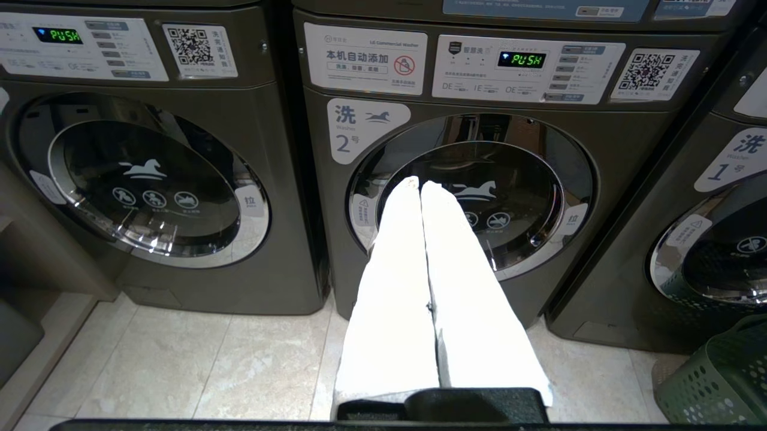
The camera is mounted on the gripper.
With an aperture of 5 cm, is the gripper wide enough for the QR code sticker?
no
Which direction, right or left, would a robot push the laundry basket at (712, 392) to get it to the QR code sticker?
left
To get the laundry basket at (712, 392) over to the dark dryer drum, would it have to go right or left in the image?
left
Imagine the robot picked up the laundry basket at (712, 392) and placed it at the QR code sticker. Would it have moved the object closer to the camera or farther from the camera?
closer
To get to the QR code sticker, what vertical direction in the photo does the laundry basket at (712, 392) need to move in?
up
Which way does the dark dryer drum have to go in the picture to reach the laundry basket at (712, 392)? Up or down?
down
